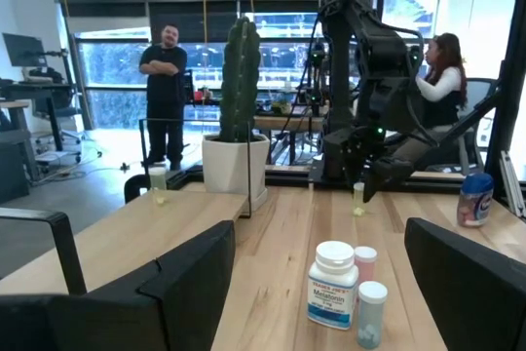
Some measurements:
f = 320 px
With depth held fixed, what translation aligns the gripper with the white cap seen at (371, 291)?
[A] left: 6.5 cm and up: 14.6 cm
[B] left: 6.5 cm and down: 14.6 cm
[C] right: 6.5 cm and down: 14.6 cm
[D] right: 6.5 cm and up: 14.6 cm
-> C
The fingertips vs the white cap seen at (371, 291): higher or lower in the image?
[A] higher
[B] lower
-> A
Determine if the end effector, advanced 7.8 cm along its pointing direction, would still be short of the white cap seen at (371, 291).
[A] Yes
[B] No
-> A
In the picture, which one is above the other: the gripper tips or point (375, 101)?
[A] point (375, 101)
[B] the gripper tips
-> A
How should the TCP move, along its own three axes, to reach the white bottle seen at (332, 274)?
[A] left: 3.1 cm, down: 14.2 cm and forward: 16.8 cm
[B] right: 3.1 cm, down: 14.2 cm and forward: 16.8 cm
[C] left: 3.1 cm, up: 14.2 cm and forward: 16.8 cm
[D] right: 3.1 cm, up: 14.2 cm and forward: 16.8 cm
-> B
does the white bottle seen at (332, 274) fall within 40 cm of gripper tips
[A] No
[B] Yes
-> B
